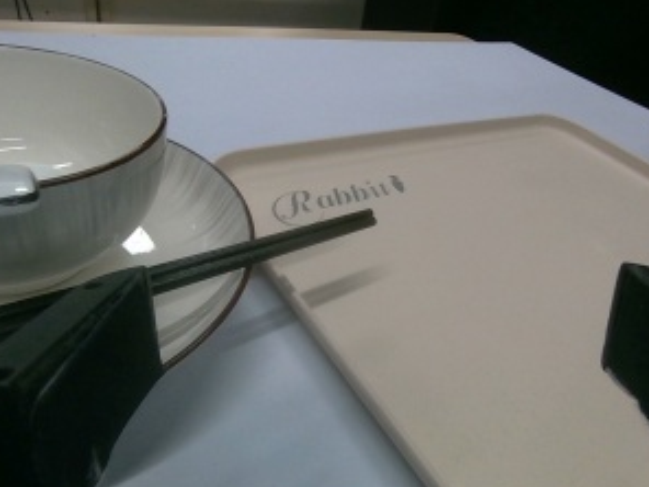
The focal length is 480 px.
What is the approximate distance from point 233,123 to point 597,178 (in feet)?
0.974

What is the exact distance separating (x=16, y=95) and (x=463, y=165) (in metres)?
0.282

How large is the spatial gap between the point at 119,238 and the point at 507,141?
34.5cm

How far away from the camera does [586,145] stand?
1.448 ft

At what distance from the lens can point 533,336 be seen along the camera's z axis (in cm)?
22.7

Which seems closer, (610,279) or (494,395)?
(494,395)

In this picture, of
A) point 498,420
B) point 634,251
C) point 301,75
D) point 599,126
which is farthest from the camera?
point 599,126

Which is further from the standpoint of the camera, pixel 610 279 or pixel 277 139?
pixel 277 139

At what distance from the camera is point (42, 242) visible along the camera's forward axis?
14.2 centimetres

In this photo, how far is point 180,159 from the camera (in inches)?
9.39

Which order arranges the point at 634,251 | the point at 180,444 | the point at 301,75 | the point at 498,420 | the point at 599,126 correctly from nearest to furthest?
the point at 180,444
the point at 498,420
the point at 634,251
the point at 301,75
the point at 599,126

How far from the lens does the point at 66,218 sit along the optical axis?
141mm

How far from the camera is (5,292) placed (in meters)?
0.160

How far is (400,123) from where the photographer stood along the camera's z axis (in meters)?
0.401

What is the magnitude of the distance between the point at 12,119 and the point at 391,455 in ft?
0.674

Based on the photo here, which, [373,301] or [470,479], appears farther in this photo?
[373,301]

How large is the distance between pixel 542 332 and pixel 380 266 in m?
0.086

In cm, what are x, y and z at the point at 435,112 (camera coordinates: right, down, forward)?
(10.2, -12.0, 43.6)

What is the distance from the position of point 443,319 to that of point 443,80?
1.219ft

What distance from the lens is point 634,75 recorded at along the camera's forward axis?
818 millimetres

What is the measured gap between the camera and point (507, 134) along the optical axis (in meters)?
0.422

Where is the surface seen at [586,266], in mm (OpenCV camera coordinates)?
(159, 14, 284)

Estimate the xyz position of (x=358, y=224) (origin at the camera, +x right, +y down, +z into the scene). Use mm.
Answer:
(15, -8, 212)
